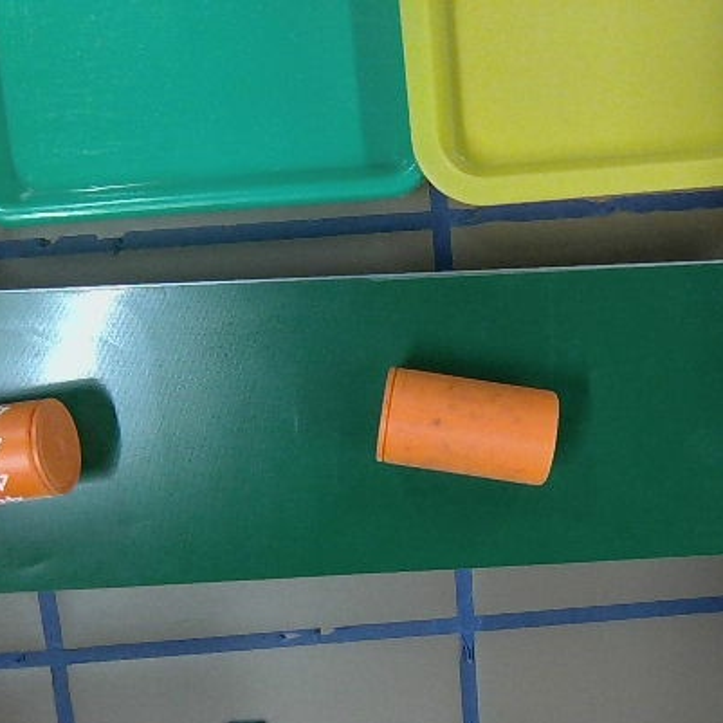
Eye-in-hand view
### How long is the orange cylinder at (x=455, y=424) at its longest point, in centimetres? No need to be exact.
approximately 8 centimetres

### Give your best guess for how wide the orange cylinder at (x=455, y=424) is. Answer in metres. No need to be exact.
approximately 0.04 metres

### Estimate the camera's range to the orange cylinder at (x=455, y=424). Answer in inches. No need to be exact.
approximately 15 inches

